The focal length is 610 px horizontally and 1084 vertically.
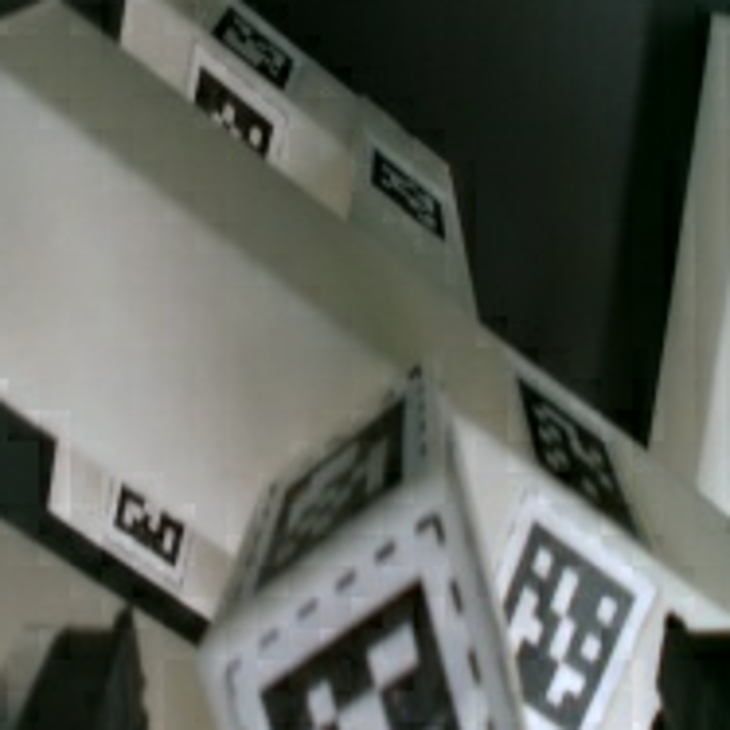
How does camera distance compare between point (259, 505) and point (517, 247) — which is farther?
point (517, 247)

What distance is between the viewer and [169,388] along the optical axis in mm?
98

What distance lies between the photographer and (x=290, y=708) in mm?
70

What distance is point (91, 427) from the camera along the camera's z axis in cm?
10.0

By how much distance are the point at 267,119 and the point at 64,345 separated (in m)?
0.07

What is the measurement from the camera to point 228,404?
99 millimetres

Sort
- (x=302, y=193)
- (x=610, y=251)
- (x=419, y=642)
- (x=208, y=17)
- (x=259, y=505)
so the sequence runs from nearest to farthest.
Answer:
(x=419, y=642)
(x=259, y=505)
(x=302, y=193)
(x=208, y=17)
(x=610, y=251)

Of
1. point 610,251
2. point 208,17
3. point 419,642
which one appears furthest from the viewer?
point 610,251

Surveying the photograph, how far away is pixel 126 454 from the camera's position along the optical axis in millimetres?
101

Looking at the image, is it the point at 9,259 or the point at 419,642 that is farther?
the point at 9,259

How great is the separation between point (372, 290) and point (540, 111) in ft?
0.32

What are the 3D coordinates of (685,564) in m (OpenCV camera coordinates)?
(0.057, 0.020, 0.111)

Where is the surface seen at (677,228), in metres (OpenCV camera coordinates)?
(0.096, -0.024, 0.192)

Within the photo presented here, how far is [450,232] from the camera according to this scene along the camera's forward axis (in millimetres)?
154

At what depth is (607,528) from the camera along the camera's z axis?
0.11 m

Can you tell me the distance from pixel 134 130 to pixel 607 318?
154 millimetres

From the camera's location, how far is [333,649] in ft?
0.23

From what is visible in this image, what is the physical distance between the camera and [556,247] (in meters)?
0.20

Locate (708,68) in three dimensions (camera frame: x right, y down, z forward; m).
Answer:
(0.094, -0.046, 0.170)

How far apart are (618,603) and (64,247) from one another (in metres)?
0.10

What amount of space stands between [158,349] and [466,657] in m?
0.06

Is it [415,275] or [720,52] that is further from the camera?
[720,52]

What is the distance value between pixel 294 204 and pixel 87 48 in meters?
0.04
